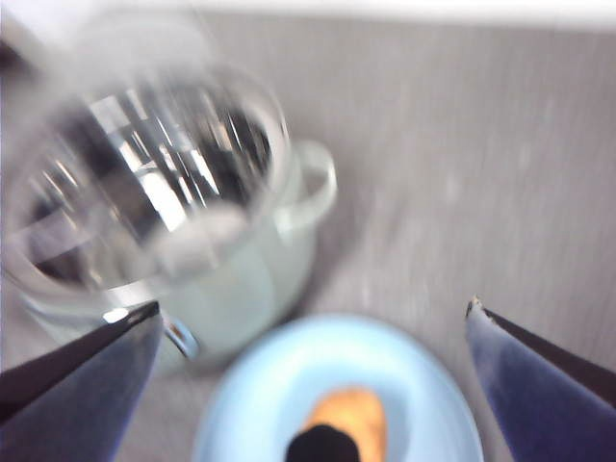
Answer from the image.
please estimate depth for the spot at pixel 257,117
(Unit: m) 0.378 m
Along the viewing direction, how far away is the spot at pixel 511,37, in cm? 60.6 cm
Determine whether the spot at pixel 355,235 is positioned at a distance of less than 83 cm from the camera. yes
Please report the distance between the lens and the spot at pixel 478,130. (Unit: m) 0.508 m
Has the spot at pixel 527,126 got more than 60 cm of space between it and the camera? no
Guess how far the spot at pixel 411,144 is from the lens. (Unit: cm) 51.1 cm
